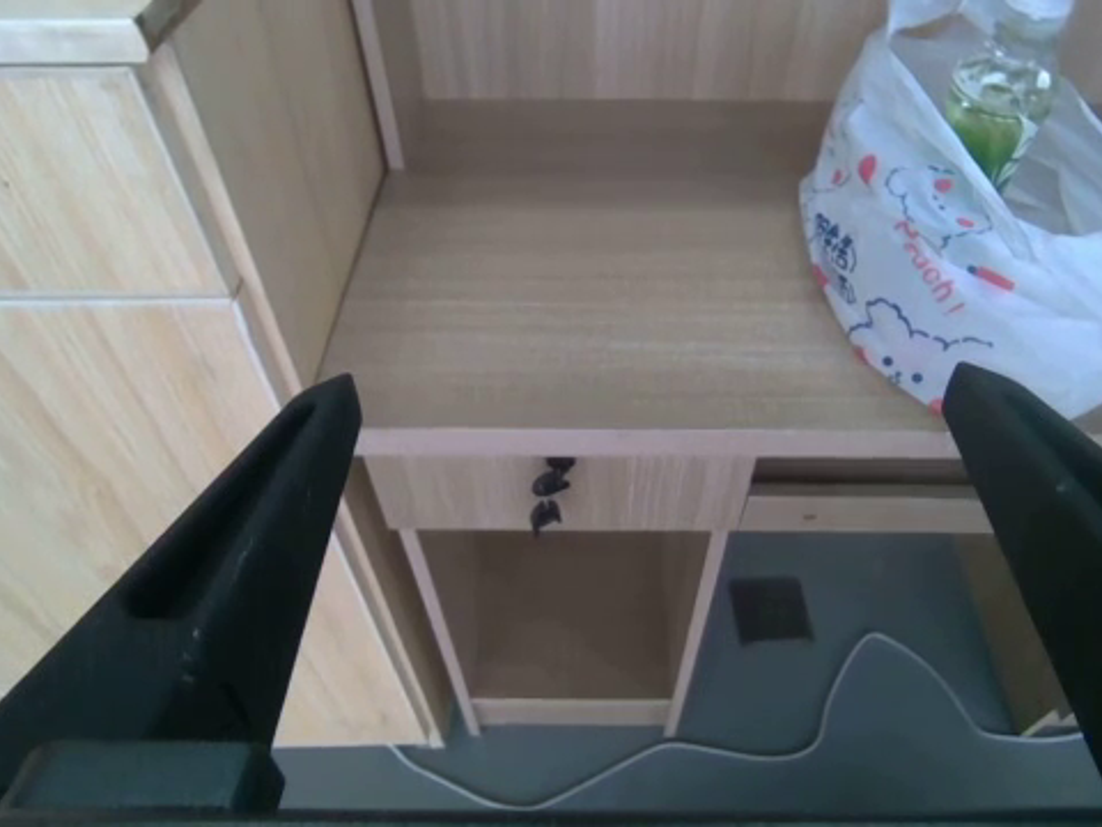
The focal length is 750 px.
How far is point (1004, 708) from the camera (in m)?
0.975
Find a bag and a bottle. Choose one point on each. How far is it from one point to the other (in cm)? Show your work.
Bag: at (1041, 288), depth ≈ 41.7 cm
Bottle: at (1004, 79), depth ≈ 44.8 cm
Offset in the image plane ≈ 13.4 cm
Depth offset = 44.8 - 41.7 = 3.1 cm
Total distance = sqrt(offset in the image plane^2 + depth offset^2) = sqrt(13.4^2 + 3.1^2) = 13.8 cm
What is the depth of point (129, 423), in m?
0.479
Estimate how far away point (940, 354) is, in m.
0.461
